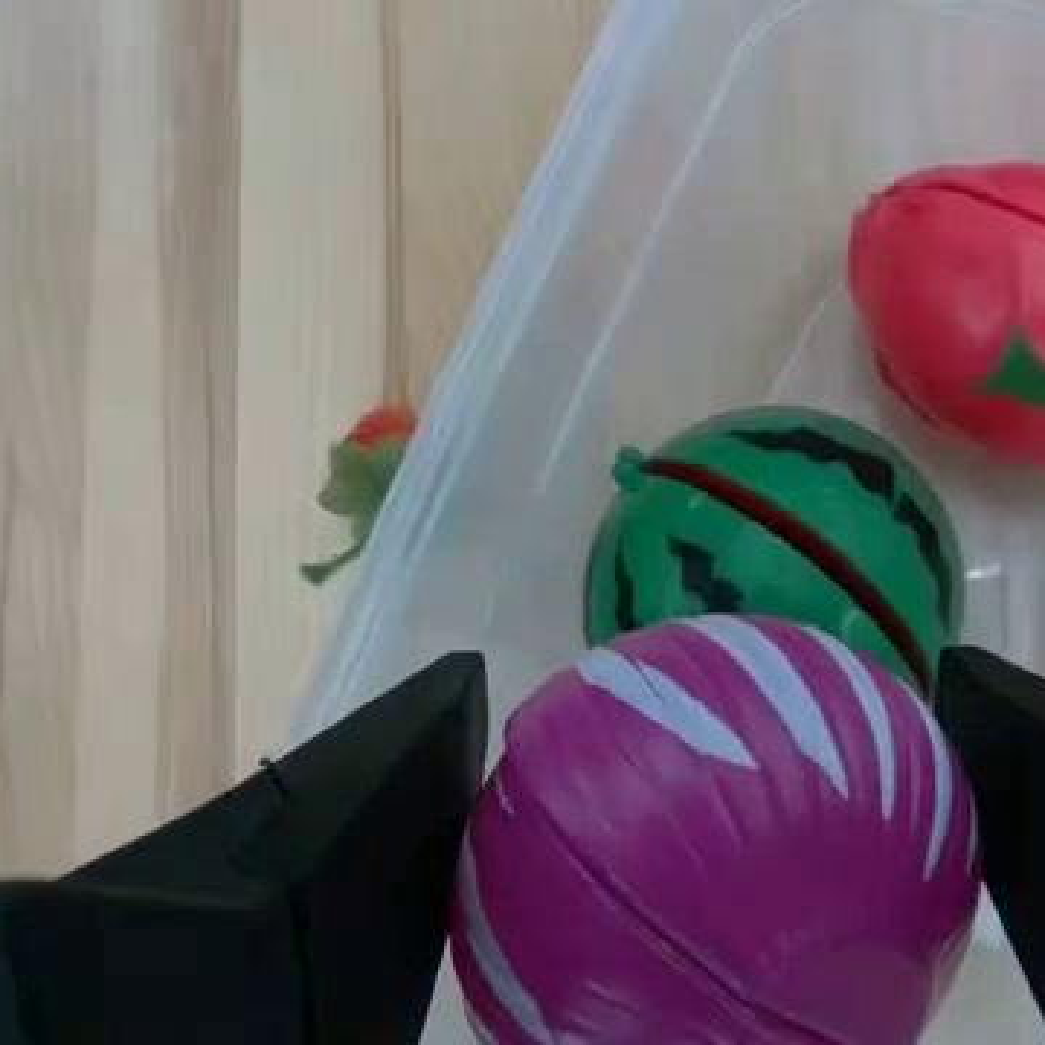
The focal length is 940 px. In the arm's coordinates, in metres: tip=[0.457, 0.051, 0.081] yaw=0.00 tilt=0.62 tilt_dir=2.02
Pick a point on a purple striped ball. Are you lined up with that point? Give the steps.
Purple striped ball: at (718, 828)
Going straight down, the gripper lands at: (709, 687)
Offset right in the image: about 0.007 m
Offset up in the image: about -0.012 m
Image right, in the arm's axes = (cos(yaw), sin(yaw)) = (cos(0.00), sin(0.00)) = (1.000, 0.000)
Image up, in the arm's axes = (-sin(yaw), cos(yaw)) = (0.000, 1.000)
Move = offset right * image right + offset up * image up = 0.007 * (1.000, 0.000) + (-0.012) * (0.000, 1.000) = (0.007, -0.012) m
New position = tip + move = (0.457, 0.051) + (0.007, -0.012) = (0.464, 0.039) m
Length of the move = sqrt(0.007^2 + (-0.012)^2) = 0.014 m
Lined up (within 0.02 m)? 0.014 < 0.02, so yes
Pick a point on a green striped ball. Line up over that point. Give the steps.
Green striped ball: at (776, 523)
Going straight down, the gripper lands at: (709, 687)
Offset right in the image: about 0.005 m
Offset up in the image: about 0.023 m
Image right, in the arm's axes = (cos(yaw), sin(yaw)) = (cos(0.00), sin(0.00)) = (1.000, 0.000)
Image up, in the arm's axes = (-sin(yaw), cos(yaw)) = (0.000, 1.000)
Move = offset right * image right + offset up * image up = 0.005 * (1.000, 0.000) + 0.023 * (0.000, 1.000) = (0.005, 0.023) m
New position = tip + move = (0.457, 0.051) + (0.005, 0.023) = (0.462, 0.074) m
Length of the move = sqrt(0.005^2 + 0.023^2) = 0.024 m
Lined up already (within 0.02 m)? 0.024 >= 0.02, so no
